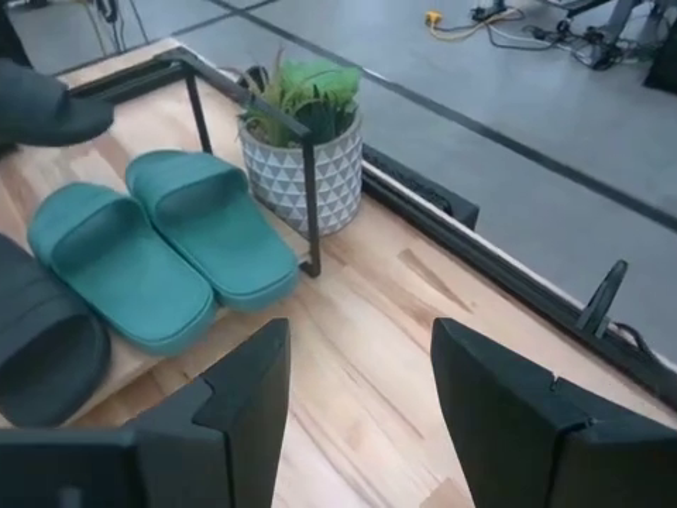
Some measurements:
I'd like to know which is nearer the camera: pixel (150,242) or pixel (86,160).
pixel (150,242)
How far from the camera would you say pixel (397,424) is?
39.0 cm
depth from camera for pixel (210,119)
71.5 cm
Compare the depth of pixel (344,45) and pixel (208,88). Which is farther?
pixel (344,45)
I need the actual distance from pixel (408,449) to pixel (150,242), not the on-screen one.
29.9 cm
